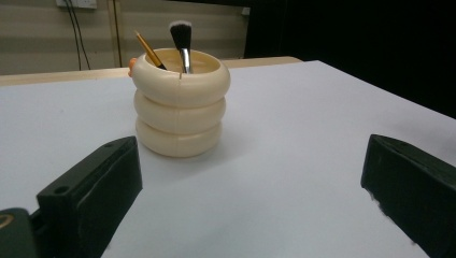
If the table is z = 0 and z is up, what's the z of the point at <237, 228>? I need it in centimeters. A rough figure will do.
Relative to the table, the height of the point at <237, 228> is 0 centimetres.
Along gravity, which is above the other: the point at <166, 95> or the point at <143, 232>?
The one that's higher is the point at <166, 95>.
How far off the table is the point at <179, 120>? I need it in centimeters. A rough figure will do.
Measured up from the table, the point at <179, 120> is at 5 centimetres.
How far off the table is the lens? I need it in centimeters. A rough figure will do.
The camera is 18 centimetres above the table.
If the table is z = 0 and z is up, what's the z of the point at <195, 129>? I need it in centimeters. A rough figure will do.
Measured up from the table, the point at <195, 129> is at 4 centimetres.
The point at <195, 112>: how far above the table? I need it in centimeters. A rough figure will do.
Measured up from the table, the point at <195, 112> is at 6 centimetres.
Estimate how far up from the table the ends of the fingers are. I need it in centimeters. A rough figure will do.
The tool tip's height over the table is 12 centimetres.
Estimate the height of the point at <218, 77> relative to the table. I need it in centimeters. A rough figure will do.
The point at <218, 77> is 9 centimetres above the table.
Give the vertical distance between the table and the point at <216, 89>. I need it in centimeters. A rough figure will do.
Relative to the table, the height of the point at <216, 89> is 8 centimetres.
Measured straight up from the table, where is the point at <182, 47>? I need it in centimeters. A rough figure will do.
Relative to the table, the height of the point at <182, 47> is 10 centimetres.
